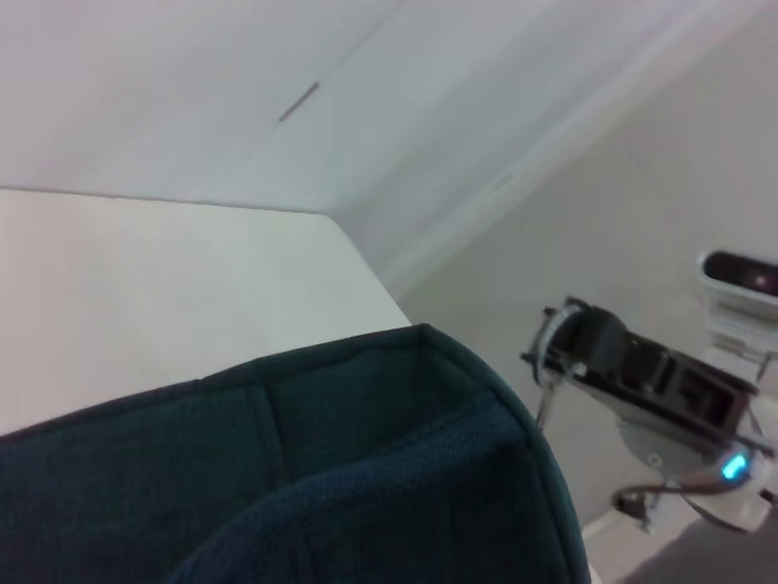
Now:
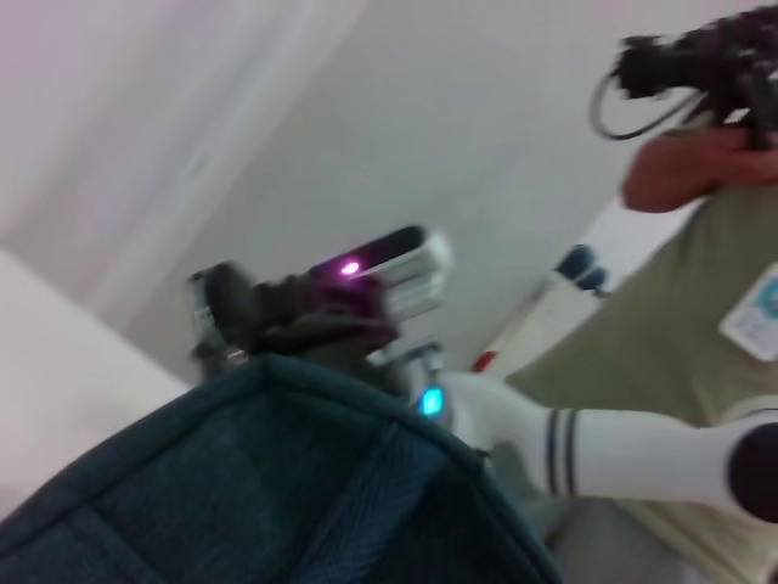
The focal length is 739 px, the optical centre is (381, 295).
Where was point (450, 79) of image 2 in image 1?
[776, 147]
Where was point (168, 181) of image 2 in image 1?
[470, 191]
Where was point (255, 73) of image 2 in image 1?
[581, 107]
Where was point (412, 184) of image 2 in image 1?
[702, 245]
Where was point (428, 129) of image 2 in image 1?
[737, 193]
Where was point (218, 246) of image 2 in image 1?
[488, 257]
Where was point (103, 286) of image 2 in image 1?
[386, 269]
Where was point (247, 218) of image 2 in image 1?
[523, 238]
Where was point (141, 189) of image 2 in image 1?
[448, 193]
